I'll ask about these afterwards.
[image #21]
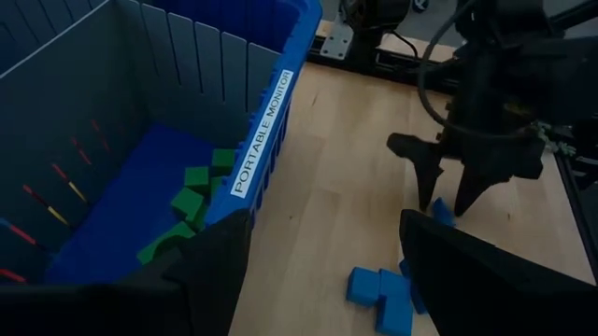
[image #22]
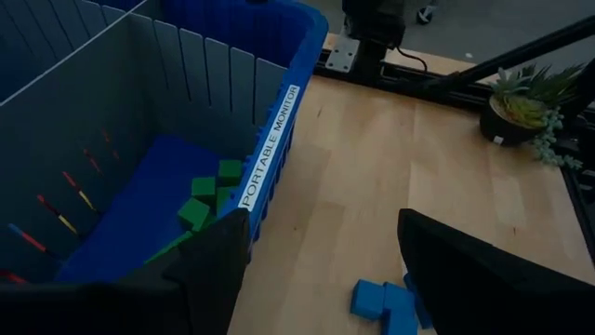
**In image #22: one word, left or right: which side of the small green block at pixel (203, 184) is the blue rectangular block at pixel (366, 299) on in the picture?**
Right

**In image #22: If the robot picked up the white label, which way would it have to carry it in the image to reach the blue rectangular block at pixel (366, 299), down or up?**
Down

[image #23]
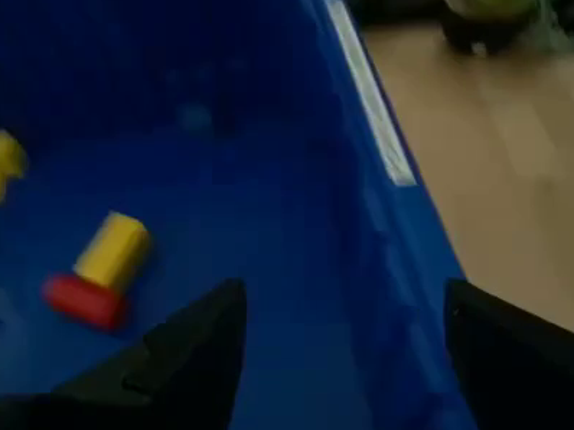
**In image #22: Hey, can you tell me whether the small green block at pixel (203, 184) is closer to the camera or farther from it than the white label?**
Farther

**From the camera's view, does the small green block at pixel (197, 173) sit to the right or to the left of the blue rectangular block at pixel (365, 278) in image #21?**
Left

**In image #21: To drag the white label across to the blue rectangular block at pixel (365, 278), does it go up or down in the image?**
Down

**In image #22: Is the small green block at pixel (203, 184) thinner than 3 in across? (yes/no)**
Yes

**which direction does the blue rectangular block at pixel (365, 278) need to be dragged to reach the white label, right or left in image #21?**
Left

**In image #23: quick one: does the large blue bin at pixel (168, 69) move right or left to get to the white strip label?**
Right

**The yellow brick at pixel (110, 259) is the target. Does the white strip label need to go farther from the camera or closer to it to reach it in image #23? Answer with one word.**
Farther

